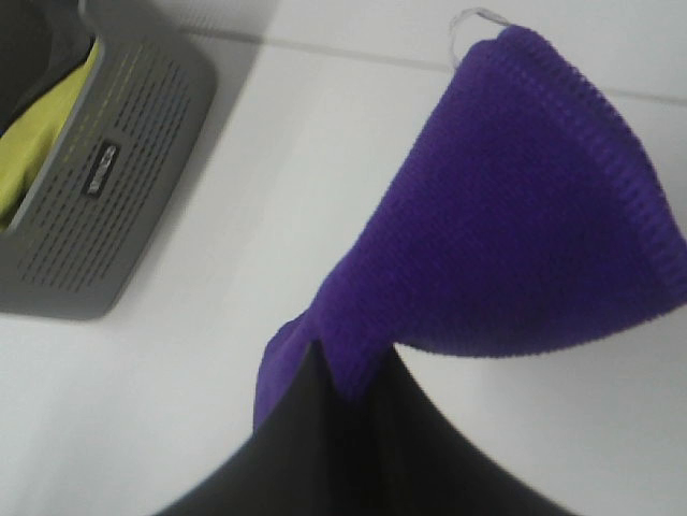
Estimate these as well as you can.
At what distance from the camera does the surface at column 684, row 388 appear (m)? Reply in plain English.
About 0.38 m from the camera.
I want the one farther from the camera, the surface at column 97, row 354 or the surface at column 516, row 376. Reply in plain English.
The surface at column 97, row 354 is farther.
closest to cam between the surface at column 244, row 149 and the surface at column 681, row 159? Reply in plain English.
The surface at column 681, row 159 is closer to the camera.
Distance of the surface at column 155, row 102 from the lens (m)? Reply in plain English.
Roughly 0.56 m.
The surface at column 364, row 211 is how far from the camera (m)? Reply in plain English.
It's 0.52 m away.
